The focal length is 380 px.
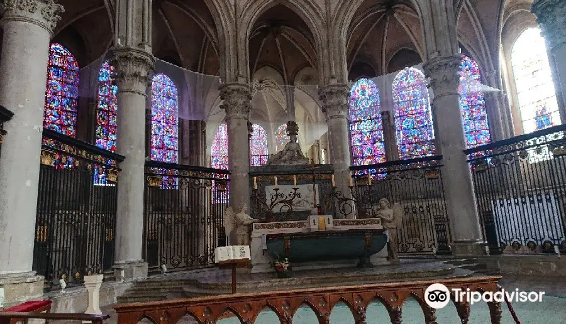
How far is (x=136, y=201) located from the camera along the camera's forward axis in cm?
1014

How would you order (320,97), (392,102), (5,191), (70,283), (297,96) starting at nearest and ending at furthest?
1. (5,191)
2. (70,283)
3. (320,97)
4. (392,102)
5. (297,96)

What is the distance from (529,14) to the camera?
62.6 ft

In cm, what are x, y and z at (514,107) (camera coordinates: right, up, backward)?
(1200, 282, -1959)

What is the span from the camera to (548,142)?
9.48m

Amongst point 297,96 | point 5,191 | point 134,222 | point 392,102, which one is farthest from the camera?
point 297,96

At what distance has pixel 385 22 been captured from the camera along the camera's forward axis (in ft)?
69.7

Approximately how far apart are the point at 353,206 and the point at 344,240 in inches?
211

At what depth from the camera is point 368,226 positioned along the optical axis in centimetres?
1031

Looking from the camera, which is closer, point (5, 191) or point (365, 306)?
point (365, 306)

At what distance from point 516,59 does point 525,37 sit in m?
1.16

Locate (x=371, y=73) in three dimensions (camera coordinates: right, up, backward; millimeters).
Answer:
(5514, 5553, -23547)

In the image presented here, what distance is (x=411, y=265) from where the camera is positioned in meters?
9.93

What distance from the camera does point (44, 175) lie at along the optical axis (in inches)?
328

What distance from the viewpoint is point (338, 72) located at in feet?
50.9

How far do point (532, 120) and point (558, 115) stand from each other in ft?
4.51

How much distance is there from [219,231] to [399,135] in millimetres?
12274

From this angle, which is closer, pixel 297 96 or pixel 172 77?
pixel 172 77

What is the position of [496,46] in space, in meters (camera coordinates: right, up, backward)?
(11.10, 6.00, -19.61)

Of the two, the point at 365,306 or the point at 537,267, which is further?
the point at 537,267

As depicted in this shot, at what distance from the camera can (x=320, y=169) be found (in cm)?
1483

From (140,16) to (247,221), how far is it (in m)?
6.89

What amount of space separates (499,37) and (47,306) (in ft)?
71.7
